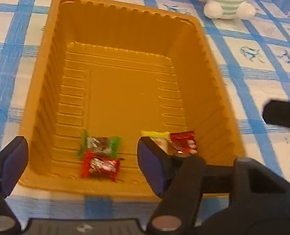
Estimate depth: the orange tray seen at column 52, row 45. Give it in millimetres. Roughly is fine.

299 millimeters

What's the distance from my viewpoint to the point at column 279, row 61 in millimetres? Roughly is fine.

531 millimeters

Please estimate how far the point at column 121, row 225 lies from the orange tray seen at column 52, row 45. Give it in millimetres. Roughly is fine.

274 millimeters

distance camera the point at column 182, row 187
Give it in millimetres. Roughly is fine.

84 millimeters

